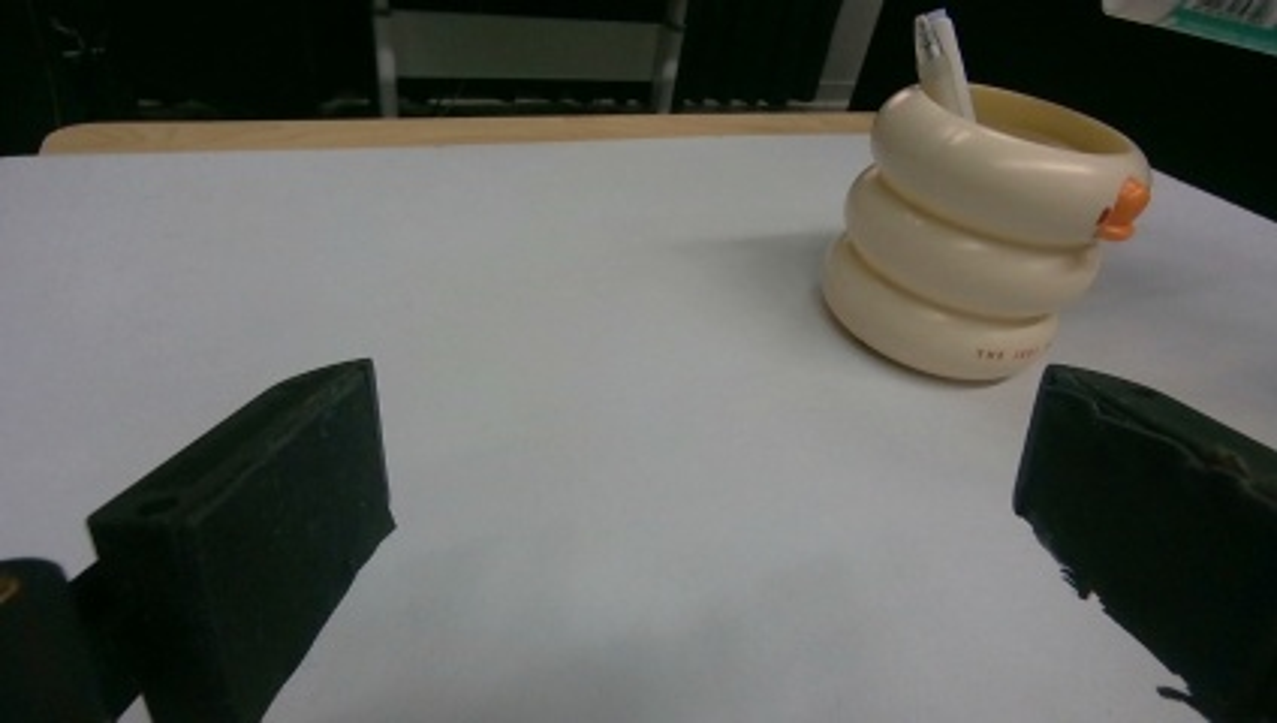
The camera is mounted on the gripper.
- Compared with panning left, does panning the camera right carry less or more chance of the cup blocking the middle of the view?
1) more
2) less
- 1) more
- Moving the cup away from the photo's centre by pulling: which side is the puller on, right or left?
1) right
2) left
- 1) right
